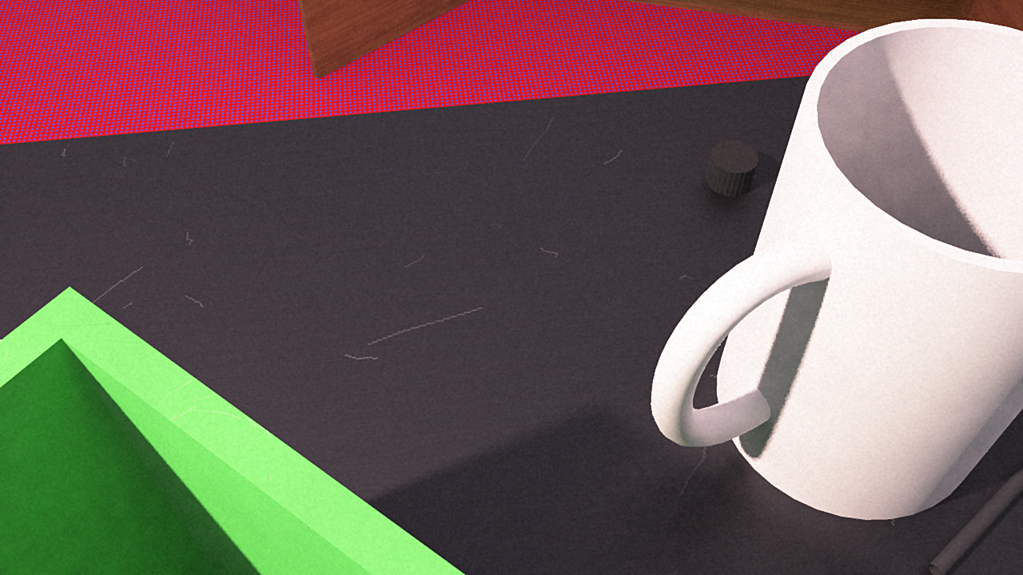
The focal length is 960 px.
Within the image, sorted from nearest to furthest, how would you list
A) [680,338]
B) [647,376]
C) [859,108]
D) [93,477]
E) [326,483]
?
[326,483] < [93,477] < [680,338] < [859,108] < [647,376]

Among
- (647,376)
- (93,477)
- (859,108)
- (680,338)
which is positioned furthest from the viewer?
(647,376)

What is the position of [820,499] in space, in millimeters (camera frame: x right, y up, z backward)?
(85, -59, -265)

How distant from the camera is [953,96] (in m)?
0.240

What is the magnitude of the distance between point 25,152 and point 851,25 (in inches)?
69.40

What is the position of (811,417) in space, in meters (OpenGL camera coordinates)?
(0.075, -0.033, -0.241)

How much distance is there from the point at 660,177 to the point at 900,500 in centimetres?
14.2

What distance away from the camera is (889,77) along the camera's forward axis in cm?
23.6

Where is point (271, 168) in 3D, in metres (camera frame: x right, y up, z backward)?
(-0.088, 0.044, -0.351)

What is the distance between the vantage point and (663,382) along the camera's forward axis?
8.58 inches

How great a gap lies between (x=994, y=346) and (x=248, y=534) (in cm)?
15.4

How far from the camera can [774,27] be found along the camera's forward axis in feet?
6.089

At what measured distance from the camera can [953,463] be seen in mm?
244

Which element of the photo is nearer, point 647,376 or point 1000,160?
point 1000,160

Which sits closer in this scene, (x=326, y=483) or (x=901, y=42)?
(x=326, y=483)

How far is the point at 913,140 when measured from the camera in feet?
0.831

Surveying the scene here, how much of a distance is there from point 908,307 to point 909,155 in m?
0.077

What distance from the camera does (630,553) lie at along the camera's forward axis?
261mm

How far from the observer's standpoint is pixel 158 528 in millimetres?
211

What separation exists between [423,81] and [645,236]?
58.70 inches

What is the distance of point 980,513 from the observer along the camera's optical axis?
26.4 cm

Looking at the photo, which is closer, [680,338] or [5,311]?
[680,338]

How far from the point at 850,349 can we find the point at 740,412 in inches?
1.77
